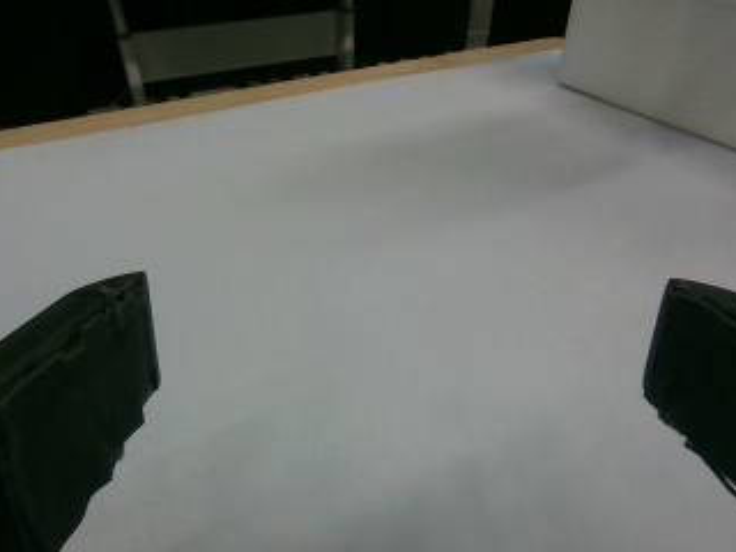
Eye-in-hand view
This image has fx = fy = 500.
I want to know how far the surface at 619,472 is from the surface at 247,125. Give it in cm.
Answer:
33.9 centimetres
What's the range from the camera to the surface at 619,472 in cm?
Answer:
17.1 centimetres
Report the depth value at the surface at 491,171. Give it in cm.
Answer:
34.1 centimetres
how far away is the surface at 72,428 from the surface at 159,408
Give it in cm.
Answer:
12.7 centimetres
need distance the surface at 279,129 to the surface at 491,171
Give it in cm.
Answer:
16.4 centimetres
